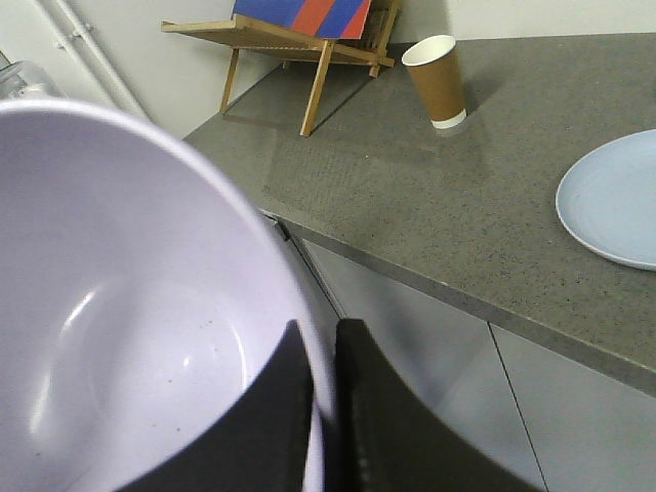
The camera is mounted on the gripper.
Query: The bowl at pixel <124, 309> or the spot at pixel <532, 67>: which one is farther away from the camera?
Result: the spot at pixel <532, 67>
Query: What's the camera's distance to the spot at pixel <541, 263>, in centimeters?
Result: ~57.7cm
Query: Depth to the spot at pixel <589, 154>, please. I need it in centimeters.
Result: ~63.0cm
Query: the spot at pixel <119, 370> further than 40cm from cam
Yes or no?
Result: no
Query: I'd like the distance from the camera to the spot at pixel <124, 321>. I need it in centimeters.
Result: ~18.2cm
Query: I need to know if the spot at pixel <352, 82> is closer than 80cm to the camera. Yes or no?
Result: no
